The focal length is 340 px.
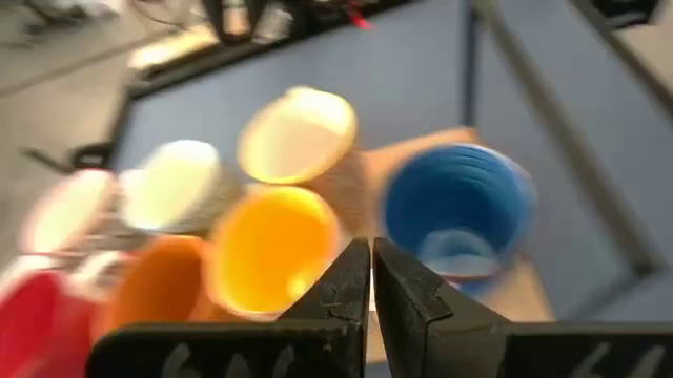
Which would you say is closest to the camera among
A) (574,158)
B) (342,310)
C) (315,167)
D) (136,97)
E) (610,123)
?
(342,310)

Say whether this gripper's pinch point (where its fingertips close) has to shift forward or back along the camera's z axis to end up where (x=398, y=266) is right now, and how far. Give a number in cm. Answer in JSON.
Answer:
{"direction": "back", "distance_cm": 2.7}

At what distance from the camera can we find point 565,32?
40.9 cm

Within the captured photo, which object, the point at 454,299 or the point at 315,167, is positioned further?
the point at 315,167

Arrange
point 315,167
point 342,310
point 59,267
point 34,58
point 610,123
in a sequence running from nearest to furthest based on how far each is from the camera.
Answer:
point 342,310 → point 315,167 → point 59,267 → point 610,123 → point 34,58

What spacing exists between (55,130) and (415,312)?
3.219 meters

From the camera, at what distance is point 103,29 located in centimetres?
316.4

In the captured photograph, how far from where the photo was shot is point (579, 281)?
0.874ft

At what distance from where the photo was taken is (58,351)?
229mm

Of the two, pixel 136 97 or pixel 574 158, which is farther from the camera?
pixel 136 97

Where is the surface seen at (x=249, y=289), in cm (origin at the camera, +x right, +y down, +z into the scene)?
(-5.6, 6.1, 21.3)

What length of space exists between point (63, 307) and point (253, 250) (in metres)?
0.143

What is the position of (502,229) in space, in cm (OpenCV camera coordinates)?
(9.8, 2.2, 20.4)

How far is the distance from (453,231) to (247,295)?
0.467ft

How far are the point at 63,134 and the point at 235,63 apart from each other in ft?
8.274

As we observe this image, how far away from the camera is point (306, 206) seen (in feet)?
0.726

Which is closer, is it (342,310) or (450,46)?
(342,310)

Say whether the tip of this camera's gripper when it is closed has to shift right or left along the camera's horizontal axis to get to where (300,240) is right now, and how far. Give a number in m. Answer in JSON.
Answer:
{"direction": "left", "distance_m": 0.038}

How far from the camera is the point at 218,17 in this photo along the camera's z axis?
0.236 meters

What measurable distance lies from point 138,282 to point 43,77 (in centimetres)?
389.4

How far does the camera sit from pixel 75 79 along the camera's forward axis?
2798 mm

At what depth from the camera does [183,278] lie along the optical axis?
265 millimetres

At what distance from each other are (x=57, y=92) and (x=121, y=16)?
1.004 m

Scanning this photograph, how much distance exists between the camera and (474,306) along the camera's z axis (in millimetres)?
63

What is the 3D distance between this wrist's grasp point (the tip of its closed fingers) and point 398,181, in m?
0.103

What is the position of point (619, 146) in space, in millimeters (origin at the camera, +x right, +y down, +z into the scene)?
(263, -43, 316)

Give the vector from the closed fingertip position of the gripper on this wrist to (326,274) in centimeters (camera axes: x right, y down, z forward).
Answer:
(-1.3, 0.0, -3.2)
